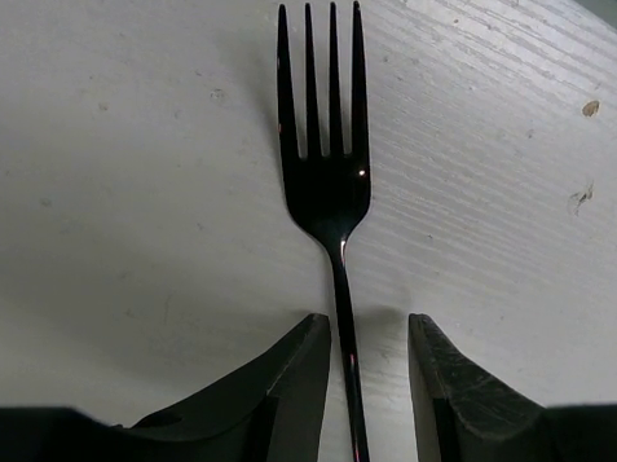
Is the fork at (x=325, y=188) within a radius of 0.8in around the gripper fingertips?
Answer: No
